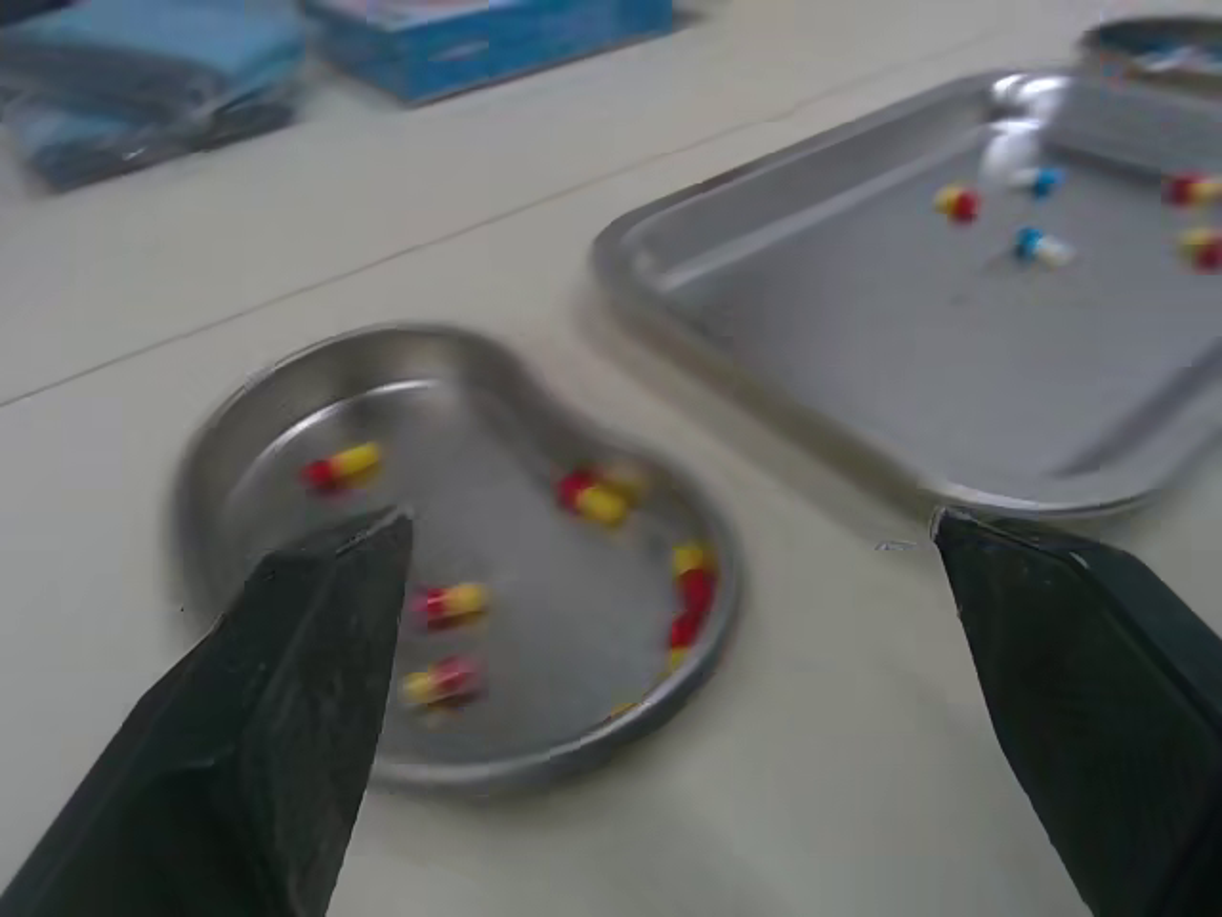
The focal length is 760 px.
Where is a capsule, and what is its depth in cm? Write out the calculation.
Location: (333, 472)
Opposite edges: (306, 481), (380, 456)
Apparent size = sqrt((380 - 306)^2 + (481 - 456)^2) = 78 px
True size ≈ 2.1 cm
Distance from the camera = focal length * true size / apparent size = 760 * 2.1 / 78 = 20.5 cm
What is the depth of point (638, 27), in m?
0.535
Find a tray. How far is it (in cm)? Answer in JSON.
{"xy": [478, 447], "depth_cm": 21.3}
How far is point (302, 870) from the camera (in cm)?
6.4
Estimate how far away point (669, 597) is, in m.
0.172
